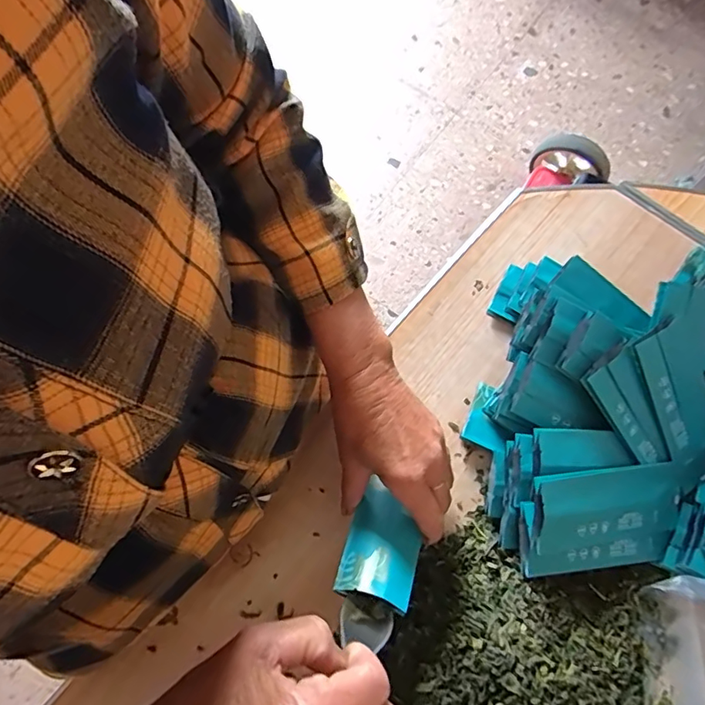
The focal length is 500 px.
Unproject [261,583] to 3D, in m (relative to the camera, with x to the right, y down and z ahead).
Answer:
(-0.076, 0.191, 0.414)

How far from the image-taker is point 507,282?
1.569 feet

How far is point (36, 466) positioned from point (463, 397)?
1.189 ft

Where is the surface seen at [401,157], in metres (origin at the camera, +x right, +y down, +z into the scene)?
(0.138, -0.549, 1.412)

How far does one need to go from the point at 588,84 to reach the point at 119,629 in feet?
5.542

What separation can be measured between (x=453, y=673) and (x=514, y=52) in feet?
5.348

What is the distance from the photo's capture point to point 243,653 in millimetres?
233

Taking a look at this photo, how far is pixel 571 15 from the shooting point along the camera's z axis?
149.0 cm

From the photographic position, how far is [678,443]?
0.395m

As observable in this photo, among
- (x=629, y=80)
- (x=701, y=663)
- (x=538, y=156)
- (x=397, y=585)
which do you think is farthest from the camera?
(x=629, y=80)

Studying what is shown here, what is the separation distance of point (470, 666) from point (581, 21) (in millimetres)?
1779

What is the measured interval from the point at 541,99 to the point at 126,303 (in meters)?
1.573

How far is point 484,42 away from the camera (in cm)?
150.2

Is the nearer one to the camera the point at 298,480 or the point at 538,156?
the point at 298,480

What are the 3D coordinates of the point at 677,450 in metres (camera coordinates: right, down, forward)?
(0.256, 0.077, 0.395)

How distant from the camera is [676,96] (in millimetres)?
1454

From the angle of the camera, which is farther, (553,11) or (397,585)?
(553,11)

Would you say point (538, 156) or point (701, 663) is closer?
point (701, 663)

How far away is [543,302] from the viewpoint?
41.1 centimetres

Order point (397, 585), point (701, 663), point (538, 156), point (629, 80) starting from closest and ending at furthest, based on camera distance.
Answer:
point (397, 585) < point (701, 663) < point (538, 156) < point (629, 80)

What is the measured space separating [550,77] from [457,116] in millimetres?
296

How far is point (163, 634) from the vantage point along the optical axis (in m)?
0.406

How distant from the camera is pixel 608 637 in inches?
14.45
